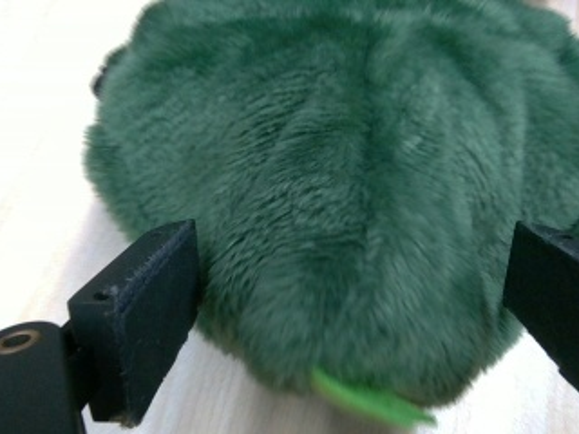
So how much further back is the surface at (218, 29) than the surface at (360, 158), then (centimetres)? 2 cm.
So how much further back is the surface at (237, 373) than the surface at (94, 384), then (centimetres)? 7 cm.
Could you check if the plush toy at (360, 181) is closer to the camera than 21 cm? Yes or no? Yes.
How far is the surface at (462, 248) from where the picture was taken (centimetres)? 8 cm.
Give me the range from the camera to the surface at (219, 198). (in centimetres) 9 cm.
From the camera, how far is the surface at (552, 205) (centimetres)? 9 cm.
What's the 3D distance the plush toy at (360, 181) to the surface at (219, 198) (centimetres)? 3 cm.
